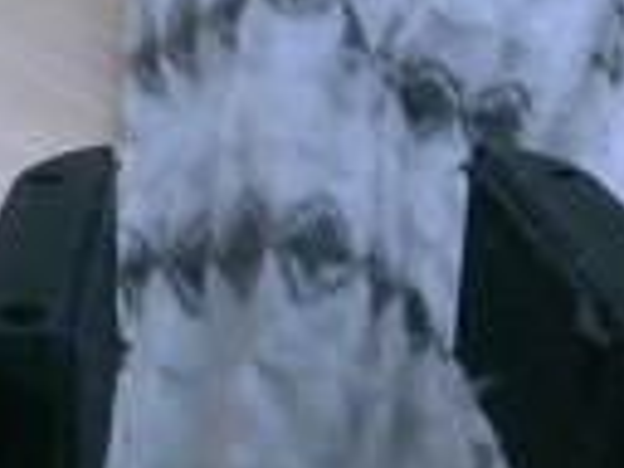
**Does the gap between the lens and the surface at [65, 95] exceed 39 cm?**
No.

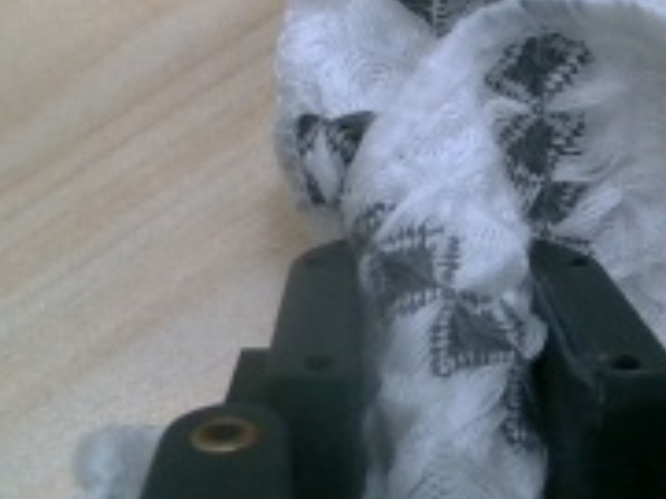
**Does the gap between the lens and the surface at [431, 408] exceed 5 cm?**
Yes.

